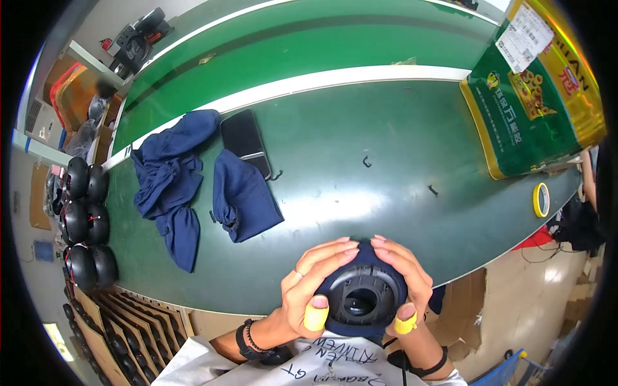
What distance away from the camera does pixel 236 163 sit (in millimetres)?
299

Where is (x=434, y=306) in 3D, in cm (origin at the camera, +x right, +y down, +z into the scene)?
(72.9, 71.6, 84.0)

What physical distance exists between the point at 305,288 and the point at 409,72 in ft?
1.417

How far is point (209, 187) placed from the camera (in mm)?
336

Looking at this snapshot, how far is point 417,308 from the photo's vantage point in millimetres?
174

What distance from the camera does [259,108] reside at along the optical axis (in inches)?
13.66

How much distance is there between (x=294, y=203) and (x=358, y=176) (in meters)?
0.110

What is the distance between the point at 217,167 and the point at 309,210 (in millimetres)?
160

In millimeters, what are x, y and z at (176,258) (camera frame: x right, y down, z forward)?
(-272, 146, 310)

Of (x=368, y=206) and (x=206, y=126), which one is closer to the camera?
(x=368, y=206)

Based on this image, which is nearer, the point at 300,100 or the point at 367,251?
the point at 367,251

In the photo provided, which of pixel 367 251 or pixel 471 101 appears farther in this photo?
pixel 471 101

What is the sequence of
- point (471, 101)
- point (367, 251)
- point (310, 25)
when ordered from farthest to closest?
point (310, 25) > point (471, 101) > point (367, 251)

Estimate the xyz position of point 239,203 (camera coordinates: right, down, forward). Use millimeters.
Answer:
(-114, 29, 299)

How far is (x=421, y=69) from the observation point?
0.332m

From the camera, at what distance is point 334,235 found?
296 millimetres

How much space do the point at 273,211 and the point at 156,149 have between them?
0.266 meters

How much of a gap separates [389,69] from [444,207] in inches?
11.37

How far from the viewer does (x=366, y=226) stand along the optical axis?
0.292m

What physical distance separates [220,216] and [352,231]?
204mm

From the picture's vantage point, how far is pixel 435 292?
829 millimetres

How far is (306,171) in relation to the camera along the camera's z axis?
31.6cm

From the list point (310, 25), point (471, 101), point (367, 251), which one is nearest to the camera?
point (367, 251)
